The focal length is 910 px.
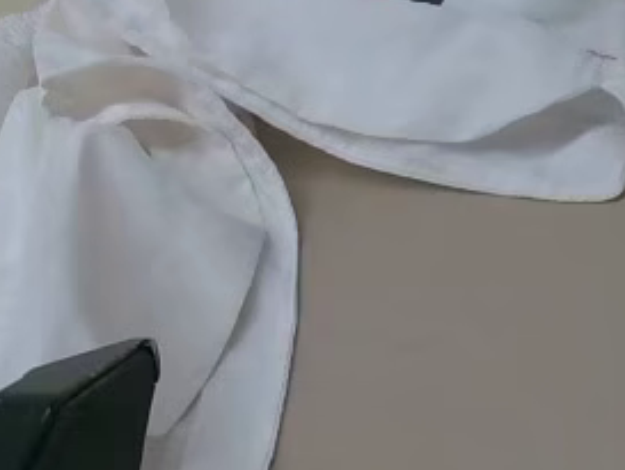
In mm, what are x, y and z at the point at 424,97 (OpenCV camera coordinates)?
(37, -44, 298)

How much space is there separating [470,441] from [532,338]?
0.034 m

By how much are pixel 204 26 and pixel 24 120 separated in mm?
72

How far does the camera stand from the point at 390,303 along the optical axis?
256mm

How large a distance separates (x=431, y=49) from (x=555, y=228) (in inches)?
3.41

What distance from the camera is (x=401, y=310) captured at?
0.254 meters

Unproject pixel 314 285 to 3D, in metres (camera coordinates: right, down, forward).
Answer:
(0.001, 0.015, 0.270)

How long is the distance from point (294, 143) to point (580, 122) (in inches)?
4.03

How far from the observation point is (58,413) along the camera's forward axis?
0.076m

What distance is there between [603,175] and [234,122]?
0.414ft

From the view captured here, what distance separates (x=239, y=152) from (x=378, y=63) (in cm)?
5.7

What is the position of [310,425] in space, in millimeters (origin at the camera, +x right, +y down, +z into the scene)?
(-1, 51, 238)

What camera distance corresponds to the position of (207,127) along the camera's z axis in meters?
0.319

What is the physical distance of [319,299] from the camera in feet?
0.874

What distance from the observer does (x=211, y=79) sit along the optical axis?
1.057 feet

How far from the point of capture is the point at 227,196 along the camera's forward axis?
30.2cm

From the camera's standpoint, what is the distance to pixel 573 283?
23.9cm

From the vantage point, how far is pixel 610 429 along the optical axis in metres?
0.205
